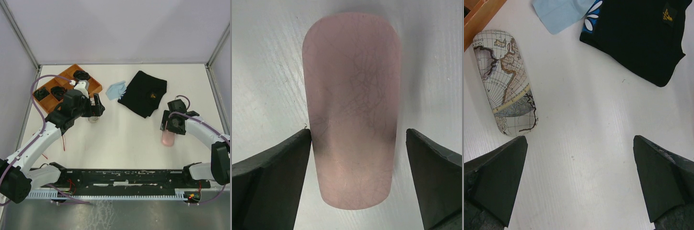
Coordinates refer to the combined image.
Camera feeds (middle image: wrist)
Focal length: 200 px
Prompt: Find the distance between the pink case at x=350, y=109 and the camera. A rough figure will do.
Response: 13 centimetres

